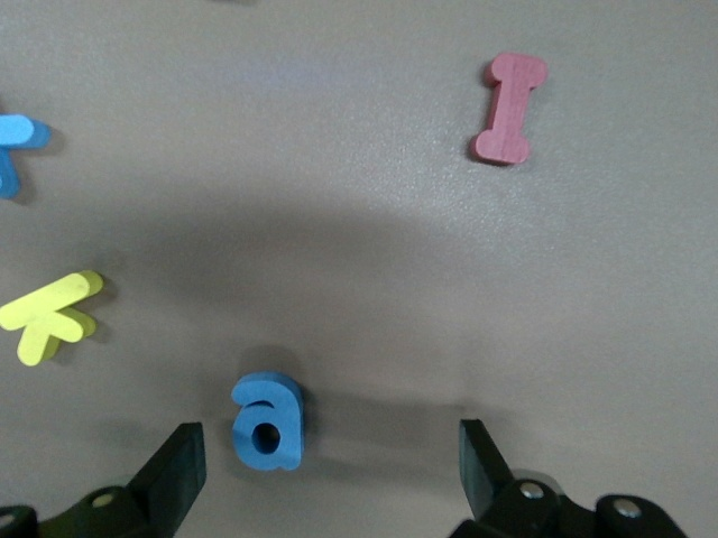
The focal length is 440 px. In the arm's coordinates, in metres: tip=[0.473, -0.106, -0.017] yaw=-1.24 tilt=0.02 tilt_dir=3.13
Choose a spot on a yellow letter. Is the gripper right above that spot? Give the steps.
Yellow letter: at (49, 318)
Where the gripper would land: (332, 428)
Error right in the image ≈ -0.092 m
Error up in the image ≈ 0.047 m
Image right, in the arm's axes = (cos(yaw), sin(yaw)) = (cos(-1.24), sin(-1.24)) = (0.325, -0.946)
Image up, in the arm's axes = (-sin(yaw), cos(yaw)) = (0.946, 0.325)
Move = error right * image right + error up * image up = -0.092 * (0.325, -0.946) + 0.047 * (0.946, 0.325) = (0.015, 0.102) m
New position = tip + move = (0.473, -0.106) + (0.015, 0.102) = (0.488, -0.004) m
Length of the move = sqrt(0.015^2 + 0.102^2) = 0.103 m
Lined up (within 0.02 m)? 0.103 >= 0.02, so no
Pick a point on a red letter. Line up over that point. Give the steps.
Red letter: at (511, 108)
Where the gripper would land: (332, 428)
Error right in the image ≈ 0.058 m
Error up in the image ≈ 0.112 m
Image right, in the arm's axes = (cos(yaw), sin(yaw)) = (cos(-1.24), sin(-1.24)) = (0.325, -0.946)
Image up, in the arm's axes = (-sin(yaw), cos(yaw)) = (0.946, 0.325)
Move = error right * image right + error up * image up = 0.058 * (0.325, -0.946) + 0.112 * (0.946, 0.325) = (0.125, -0.018) m
New position = tip + move = (0.473, -0.106) + (0.125, -0.018) = (0.598, -0.124) m
Length of the move = sqrt(0.125^2 + (-0.018)^2) = 0.126 m
Lined up before moving (within 0.02 m)? 0.126 >= 0.02, so no
